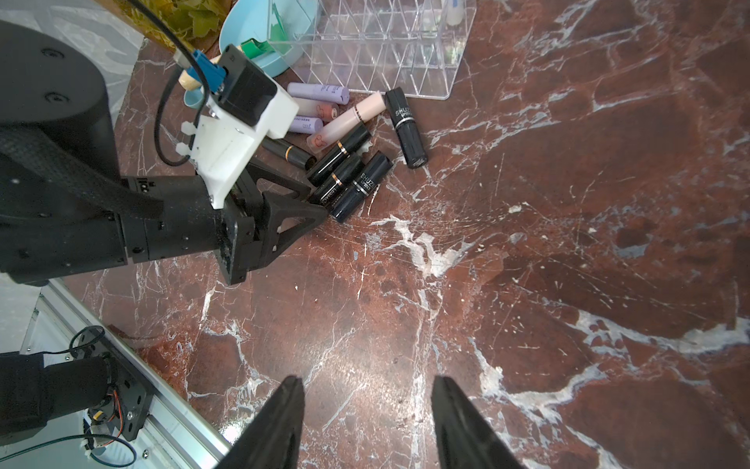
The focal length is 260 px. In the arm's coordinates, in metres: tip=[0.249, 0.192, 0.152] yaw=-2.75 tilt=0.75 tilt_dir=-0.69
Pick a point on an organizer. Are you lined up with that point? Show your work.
Organizer: pixel (371, 46)
Spot straight below the gripper: (436, 330)
Error right in the picture ≈ -0.059 m
Error up in the picture ≈ 0.281 m
Picture right, in the arm's axes = (cos(yaw), sin(yaw)) = (cos(-2.75), sin(-2.75)) = (-0.924, -0.382)
Picture up, in the arm's axes = (-sin(yaw), cos(yaw)) = (0.382, -0.924)
Move = error right × picture right + error up × picture up = -0.059 × (-0.924, -0.382) + 0.281 × (0.382, -0.924) = (0.162, -0.237) m
New position = tip + move = (0.249, 0.192) + (0.162, -0.237) = (0.411, -0.045) m
Length of the move = √(0.162² + (-0.237)²) = 0.287 m
Lined up (within 0.02 m)? 0.287 ≥ 0.02, so no
